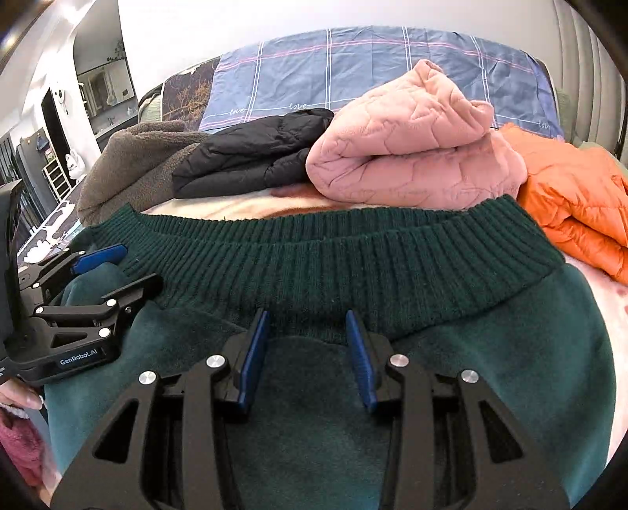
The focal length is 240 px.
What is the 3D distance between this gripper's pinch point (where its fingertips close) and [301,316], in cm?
1.2

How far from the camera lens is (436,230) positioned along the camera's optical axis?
0.434ft

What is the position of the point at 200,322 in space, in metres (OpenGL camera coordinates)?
(-0.060, -0.036, -0.116)

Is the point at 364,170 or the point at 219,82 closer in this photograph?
the point at 364,170

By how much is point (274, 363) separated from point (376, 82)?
93.0 centimetres

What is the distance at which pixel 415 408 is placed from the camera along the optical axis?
0.052m

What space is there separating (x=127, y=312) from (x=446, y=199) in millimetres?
260

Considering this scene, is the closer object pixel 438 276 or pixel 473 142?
pixel 438 276

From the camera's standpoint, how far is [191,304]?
0.129 metres

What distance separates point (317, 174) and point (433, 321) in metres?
0.187

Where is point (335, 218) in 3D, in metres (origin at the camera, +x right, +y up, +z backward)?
(0.016, 0.025, -0.157)

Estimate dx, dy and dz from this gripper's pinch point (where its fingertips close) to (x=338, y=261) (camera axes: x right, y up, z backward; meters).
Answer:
(0.014, 0.033, -0.003)

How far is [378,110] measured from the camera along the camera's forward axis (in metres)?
0.196

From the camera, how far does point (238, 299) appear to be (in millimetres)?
127

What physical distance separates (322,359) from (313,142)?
0.242m

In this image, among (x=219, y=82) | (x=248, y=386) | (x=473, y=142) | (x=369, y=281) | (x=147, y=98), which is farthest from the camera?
(x=147, y=98)

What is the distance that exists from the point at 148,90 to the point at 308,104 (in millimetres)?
1300

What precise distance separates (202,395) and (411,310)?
9.8 centimetres

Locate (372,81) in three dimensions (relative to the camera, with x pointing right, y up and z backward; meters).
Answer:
(0.224, 0.638, -0.686)

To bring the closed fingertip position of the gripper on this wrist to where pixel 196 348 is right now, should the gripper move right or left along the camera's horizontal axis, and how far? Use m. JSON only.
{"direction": "left", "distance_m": 0.057}

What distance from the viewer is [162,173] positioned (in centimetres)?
30.7

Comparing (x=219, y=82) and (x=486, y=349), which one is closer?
(x=486, y=349)

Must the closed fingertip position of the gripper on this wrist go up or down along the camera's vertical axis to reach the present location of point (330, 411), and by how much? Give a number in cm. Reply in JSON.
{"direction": "down", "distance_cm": 2.1}

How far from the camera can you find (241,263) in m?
0.142

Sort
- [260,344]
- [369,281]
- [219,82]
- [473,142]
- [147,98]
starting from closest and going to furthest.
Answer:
[260,344], [369,281], [473,142], [219,82], [147,98]

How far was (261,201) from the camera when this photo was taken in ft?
0.863

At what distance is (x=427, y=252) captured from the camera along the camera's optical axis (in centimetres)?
12.4
